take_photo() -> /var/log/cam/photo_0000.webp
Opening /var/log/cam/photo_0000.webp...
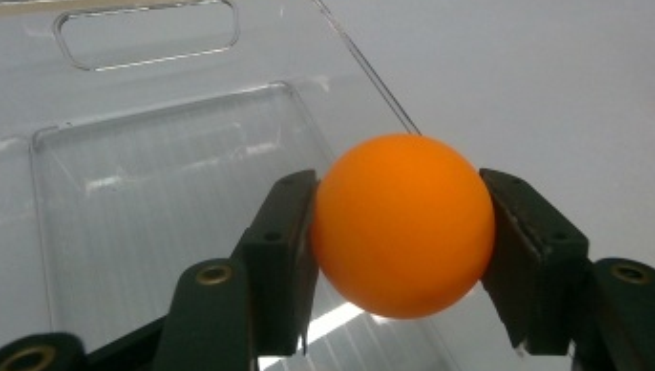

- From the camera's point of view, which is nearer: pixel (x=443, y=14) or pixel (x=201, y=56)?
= pixel (x=201, y=56)
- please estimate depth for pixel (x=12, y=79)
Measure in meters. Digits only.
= 0.263
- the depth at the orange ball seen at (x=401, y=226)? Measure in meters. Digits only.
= 0.070
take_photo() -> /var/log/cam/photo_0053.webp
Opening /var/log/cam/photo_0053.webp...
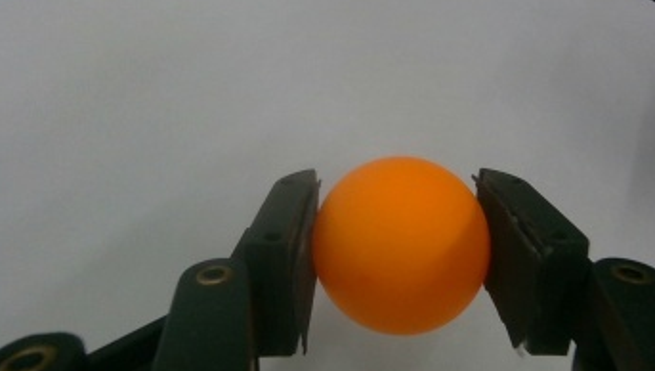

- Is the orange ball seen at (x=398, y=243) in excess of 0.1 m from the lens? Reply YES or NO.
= NO
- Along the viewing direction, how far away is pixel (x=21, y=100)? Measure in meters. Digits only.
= 0.160
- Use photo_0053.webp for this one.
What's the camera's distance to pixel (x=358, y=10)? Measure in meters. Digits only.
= 0.229
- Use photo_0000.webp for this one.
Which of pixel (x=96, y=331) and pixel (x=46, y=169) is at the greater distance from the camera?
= pixel (x=46, y=169)
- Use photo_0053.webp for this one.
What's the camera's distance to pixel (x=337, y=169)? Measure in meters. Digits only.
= 0.174
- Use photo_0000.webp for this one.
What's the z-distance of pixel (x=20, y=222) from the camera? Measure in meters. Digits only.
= 0.213
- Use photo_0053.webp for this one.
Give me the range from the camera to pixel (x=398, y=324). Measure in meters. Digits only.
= 0.077
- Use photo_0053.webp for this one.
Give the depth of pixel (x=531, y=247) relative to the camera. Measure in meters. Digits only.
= 0.062
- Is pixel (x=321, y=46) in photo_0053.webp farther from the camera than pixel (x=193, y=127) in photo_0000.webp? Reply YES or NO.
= NO
